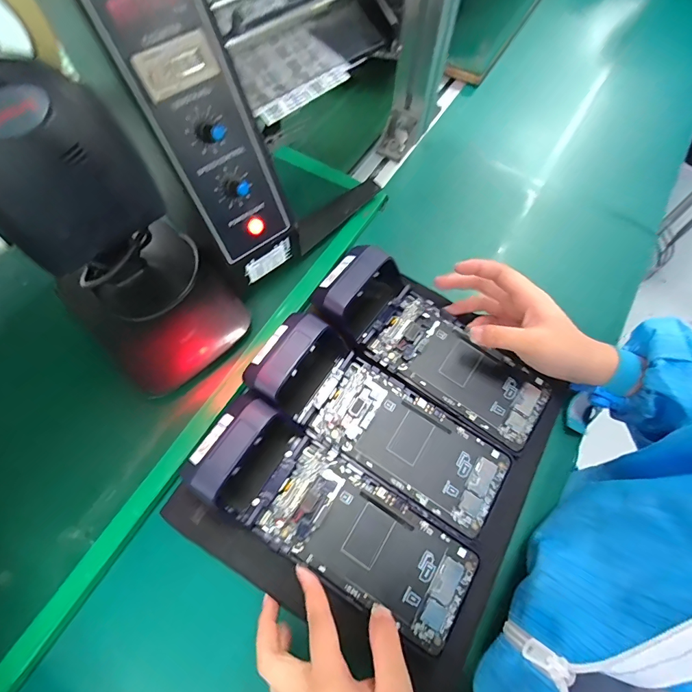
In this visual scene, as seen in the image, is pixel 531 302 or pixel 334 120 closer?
pixel 531 302

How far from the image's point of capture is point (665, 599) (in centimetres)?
18.3

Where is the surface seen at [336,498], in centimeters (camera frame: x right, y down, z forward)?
(-0.7, 11.9, 30.6)

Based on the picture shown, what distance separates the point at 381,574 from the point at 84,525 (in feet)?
0.748

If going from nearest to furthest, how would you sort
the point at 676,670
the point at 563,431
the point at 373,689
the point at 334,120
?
the point at 676,670, the point at 373,689, the point at 563,431, the point at 334,120

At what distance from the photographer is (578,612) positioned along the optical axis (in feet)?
0.686

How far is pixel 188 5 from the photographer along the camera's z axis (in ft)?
0.766

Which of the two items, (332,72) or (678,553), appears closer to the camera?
(678,553)

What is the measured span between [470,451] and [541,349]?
101 mm

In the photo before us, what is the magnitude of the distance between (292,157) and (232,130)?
199 millimetres

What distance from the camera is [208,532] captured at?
30.7 centimetres

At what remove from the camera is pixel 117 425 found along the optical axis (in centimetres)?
32.8

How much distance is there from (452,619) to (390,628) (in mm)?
54

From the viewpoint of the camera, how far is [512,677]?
0.679 feet

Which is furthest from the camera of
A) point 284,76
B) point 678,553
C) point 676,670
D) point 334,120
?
point 334,120

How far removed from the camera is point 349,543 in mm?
295

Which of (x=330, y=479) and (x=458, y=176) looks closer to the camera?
(x=330, y=479)

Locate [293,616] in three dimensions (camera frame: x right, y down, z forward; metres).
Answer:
(-0.039, 0.199, 0.290)

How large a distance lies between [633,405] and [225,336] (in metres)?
0.353

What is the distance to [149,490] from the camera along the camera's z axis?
1.006 ft

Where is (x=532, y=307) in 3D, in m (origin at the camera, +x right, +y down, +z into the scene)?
(0.149, -0.031, 0.315)

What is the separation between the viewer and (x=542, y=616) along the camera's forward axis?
219 millimetres

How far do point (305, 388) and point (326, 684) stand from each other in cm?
20.3
